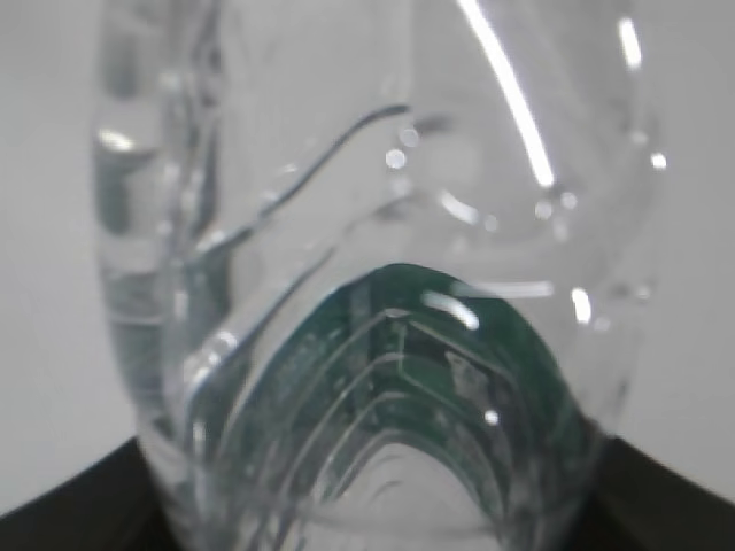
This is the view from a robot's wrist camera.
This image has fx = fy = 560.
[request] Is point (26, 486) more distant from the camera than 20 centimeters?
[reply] Yep.
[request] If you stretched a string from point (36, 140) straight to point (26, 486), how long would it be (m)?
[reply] About 0.273 meters.
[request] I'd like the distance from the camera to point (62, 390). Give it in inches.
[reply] About 18.5 inches.
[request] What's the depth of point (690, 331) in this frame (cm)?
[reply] About 32.4 centimeters.
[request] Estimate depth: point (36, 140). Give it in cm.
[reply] About 39.7 centimeters.
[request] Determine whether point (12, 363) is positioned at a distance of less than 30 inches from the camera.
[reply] Yep.
